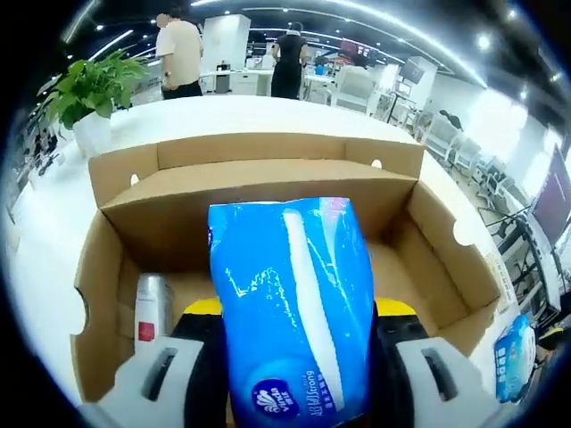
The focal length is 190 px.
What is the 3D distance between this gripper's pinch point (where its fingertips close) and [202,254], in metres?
0.082

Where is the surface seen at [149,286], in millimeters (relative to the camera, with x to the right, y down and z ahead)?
(-118, 56, 109)

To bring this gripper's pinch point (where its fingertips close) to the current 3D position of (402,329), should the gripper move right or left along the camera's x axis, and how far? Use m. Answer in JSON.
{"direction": "right", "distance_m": 0.050}

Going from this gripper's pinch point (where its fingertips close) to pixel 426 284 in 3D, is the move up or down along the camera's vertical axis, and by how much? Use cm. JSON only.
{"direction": "down", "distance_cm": 2.3}

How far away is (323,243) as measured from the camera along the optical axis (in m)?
0.092

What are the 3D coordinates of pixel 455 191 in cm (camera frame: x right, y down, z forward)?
(46.0, -7.4, 39.8)

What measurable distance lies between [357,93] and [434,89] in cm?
429.3

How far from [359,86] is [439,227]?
7.182ft

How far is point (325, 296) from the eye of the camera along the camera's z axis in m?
0.077

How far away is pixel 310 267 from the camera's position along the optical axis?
0.084 metres

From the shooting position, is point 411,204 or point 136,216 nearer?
point 136,216

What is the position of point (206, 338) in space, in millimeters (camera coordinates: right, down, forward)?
(-39, 53, 62)

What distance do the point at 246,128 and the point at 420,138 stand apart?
270.2 centimetres

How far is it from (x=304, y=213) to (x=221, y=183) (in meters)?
0.063

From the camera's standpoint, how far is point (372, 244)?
0.674 feet

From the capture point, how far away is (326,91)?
2.104 m

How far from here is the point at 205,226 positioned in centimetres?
12.7

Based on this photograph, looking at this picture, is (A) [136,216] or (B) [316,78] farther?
(B) [316,78]

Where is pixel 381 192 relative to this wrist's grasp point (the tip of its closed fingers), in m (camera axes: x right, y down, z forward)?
(0.081, -0.073, 0.037)

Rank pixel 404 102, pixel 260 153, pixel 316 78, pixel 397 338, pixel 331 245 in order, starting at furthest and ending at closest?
pixel 404 102
pixel 316 78
pixel 260 153
pixel 331 245
pixel 397 338

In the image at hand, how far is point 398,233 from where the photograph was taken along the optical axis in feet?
0.644

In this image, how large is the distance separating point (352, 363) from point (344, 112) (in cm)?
81.8

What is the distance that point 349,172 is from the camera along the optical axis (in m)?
0.161

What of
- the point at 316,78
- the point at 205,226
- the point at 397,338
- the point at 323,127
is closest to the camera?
the point at 397,338

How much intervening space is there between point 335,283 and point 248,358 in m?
0.052

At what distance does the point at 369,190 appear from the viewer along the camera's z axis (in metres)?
0.155

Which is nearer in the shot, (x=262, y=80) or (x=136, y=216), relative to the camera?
(x=136, y=216)
